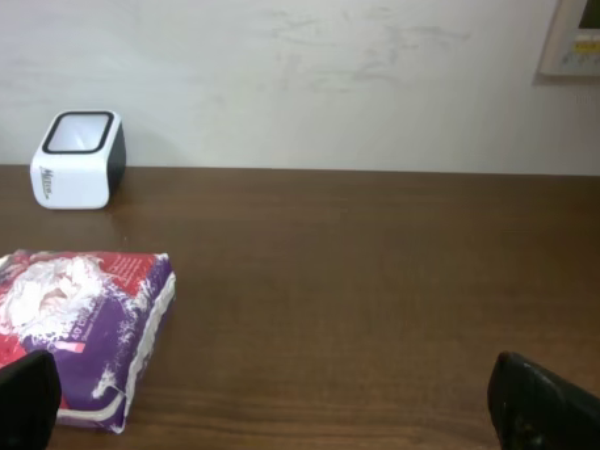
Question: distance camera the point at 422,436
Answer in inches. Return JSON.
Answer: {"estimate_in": 10.6}

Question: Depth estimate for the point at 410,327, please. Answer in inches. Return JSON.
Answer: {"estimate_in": 13.8}

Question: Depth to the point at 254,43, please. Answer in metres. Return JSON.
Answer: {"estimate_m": 0.544}

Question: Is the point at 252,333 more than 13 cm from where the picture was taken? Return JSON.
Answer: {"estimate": true}

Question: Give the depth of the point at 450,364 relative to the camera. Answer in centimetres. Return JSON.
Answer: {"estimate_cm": 32.1}

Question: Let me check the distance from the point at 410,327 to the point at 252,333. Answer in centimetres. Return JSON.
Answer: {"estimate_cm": 12.7}

